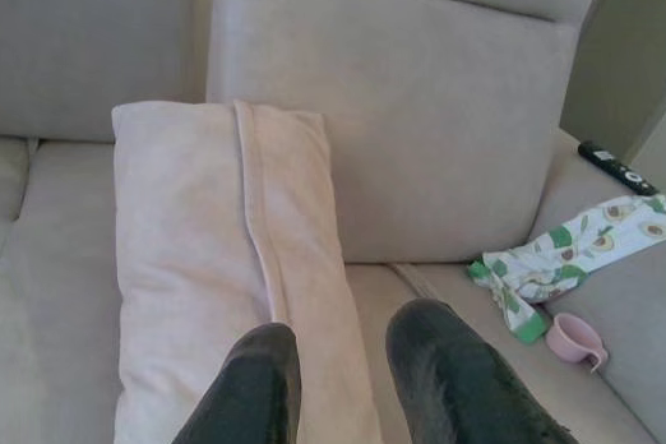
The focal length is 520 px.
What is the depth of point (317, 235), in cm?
57.7
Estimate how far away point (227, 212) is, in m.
0.545
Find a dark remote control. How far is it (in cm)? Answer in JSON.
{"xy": [616, 166], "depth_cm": 92.5}
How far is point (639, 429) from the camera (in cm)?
73.5
